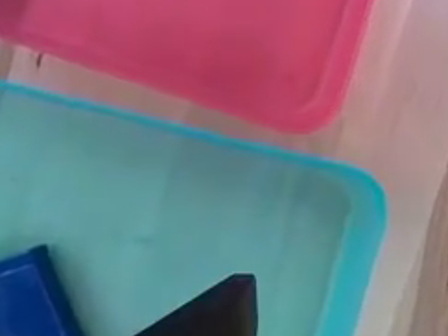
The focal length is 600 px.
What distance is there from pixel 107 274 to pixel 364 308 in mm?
135

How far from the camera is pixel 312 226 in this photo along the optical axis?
0.308m

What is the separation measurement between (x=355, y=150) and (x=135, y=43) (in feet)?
0.401

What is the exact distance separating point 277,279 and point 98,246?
9.4 centimetres

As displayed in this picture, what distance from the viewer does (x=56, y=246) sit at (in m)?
0.327

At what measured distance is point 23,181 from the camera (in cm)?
32.8

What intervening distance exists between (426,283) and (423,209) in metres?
0.040

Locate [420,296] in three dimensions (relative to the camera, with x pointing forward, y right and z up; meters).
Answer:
(0.301, 0.104, -0.068)

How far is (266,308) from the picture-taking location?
314 millimetres

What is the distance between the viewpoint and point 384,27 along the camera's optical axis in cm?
29.9

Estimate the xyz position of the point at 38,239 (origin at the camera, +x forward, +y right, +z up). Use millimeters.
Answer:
(328, -93, -37)

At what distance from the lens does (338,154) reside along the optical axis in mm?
305

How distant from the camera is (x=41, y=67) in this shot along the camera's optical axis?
0.324 metres

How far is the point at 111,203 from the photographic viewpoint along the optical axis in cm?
32.2

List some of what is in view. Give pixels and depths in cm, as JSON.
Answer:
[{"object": "dark blue block", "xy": [28, 312], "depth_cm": 31.0}]
